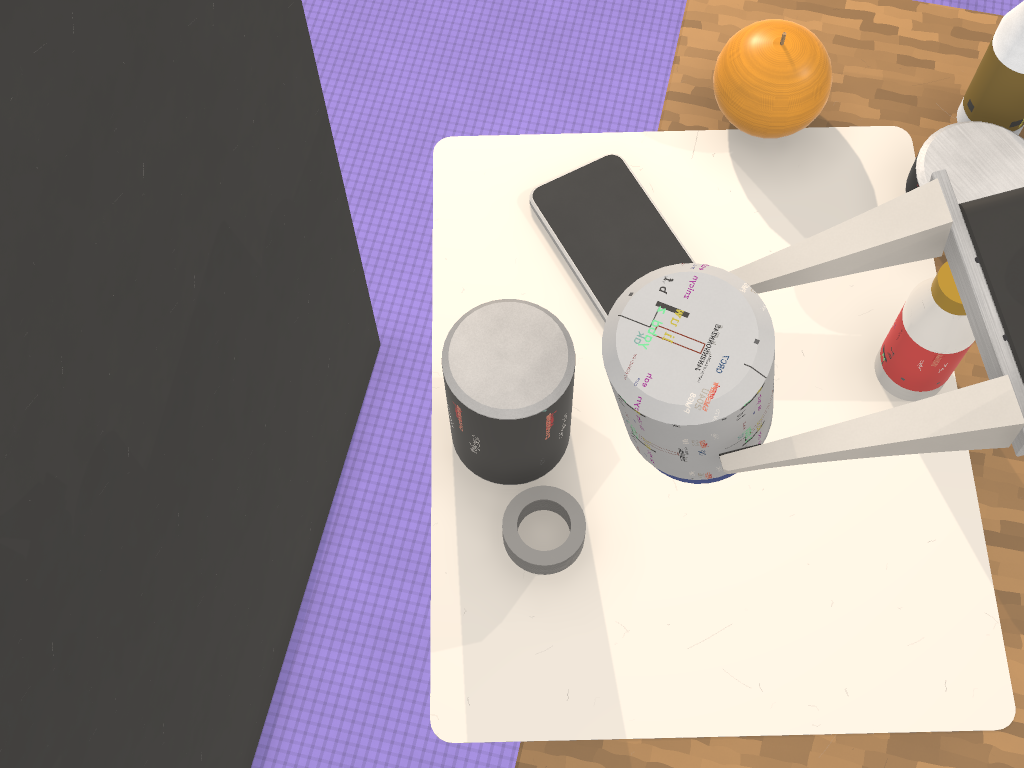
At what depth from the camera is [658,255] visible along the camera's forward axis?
0.857 m

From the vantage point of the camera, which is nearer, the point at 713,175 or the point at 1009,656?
the point at 1009,656

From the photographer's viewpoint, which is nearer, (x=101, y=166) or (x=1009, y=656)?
(x=1009, y=656)

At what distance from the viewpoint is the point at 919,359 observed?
30.39 inches

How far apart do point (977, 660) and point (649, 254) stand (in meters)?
0.321

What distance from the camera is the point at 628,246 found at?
0.860 metres

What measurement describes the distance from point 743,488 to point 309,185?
2.096 feet

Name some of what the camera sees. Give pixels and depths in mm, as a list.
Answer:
- jar [691,368]: 478 mm

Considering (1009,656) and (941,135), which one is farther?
(941,135)

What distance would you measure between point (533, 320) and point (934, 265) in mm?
305

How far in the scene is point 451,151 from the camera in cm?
90.4

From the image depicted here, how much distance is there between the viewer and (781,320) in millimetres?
845

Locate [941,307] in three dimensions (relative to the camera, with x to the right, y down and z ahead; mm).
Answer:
(242, -43, 733)

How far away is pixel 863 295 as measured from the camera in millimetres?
852

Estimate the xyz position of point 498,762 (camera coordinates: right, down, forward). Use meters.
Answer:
(-0.016, 0.441, 1.513)

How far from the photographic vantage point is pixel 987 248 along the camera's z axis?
1.694 feet

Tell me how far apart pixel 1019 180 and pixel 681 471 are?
0.431m

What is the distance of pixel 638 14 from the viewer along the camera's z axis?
1976 mm
